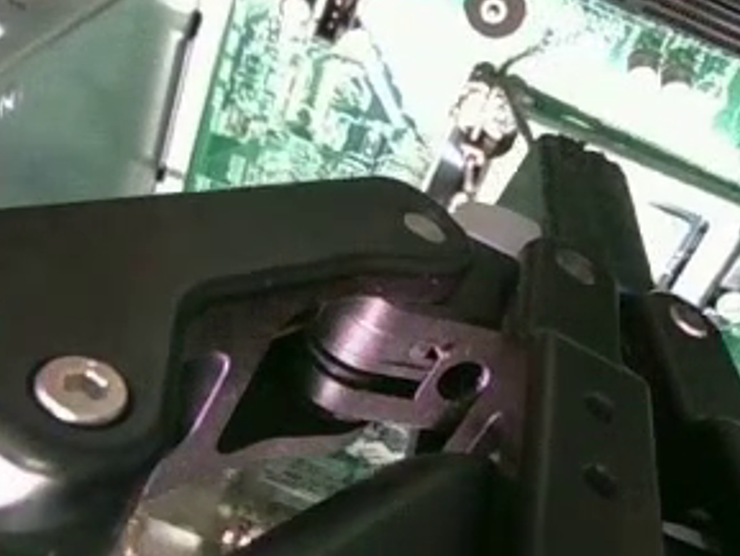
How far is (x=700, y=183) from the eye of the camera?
0.660 feet

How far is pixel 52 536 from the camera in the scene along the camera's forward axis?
73 millimetres

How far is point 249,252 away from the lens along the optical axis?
9.9cm

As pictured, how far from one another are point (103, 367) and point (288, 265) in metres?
0.025

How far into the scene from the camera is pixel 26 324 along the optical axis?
8.0 centimetres

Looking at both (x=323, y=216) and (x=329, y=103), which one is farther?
(x=329, y=103)

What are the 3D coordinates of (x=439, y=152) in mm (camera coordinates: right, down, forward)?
(15, -26, 213)

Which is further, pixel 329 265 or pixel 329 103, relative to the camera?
pixel 329 103

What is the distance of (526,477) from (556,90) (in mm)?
133

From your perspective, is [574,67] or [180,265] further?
[574,67]

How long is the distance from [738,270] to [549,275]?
0.109 m

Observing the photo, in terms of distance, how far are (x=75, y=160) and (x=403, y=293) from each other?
101mm

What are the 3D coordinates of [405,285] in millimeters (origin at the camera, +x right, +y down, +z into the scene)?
(4, 1, 112)

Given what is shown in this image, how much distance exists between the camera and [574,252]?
0.415 ft

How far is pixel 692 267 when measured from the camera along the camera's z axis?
210 millimetres

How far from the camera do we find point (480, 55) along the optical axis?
202 millimetres

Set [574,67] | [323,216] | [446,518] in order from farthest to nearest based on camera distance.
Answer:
[574,67]
[323,216]
[446,518]

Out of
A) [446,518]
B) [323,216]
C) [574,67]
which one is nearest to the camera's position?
[446,518]

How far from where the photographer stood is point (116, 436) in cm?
7.4

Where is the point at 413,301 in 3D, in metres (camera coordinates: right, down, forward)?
(0.005, 0.003, 0.115)

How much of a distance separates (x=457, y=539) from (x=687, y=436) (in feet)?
0.111

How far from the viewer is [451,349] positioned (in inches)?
4.64

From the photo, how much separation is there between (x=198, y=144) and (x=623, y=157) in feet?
0.307
